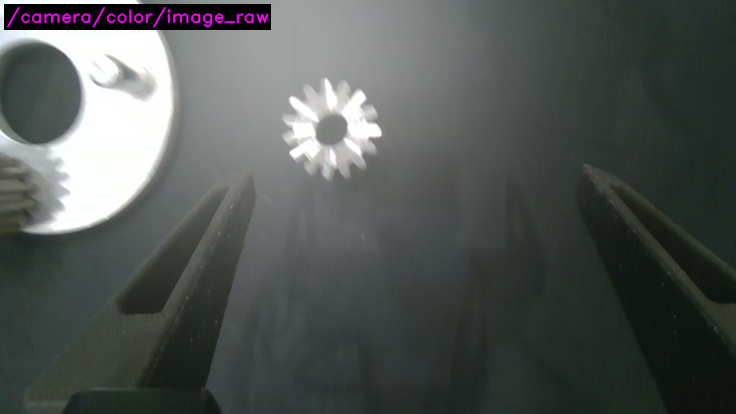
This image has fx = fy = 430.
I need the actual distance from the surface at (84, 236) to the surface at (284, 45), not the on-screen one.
Around 144 mm.
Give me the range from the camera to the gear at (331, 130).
I'd say 188 mm.
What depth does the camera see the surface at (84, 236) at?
Depth: 225 mm.
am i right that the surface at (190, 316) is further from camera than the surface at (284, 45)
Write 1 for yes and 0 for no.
0
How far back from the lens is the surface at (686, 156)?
198 mm or so.
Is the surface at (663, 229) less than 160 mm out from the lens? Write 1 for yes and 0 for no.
1
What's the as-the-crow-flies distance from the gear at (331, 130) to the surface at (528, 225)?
I'd say 106 mm.
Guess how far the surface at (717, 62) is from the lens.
Looks like 192 mm.
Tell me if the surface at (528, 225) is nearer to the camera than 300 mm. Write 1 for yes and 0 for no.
1
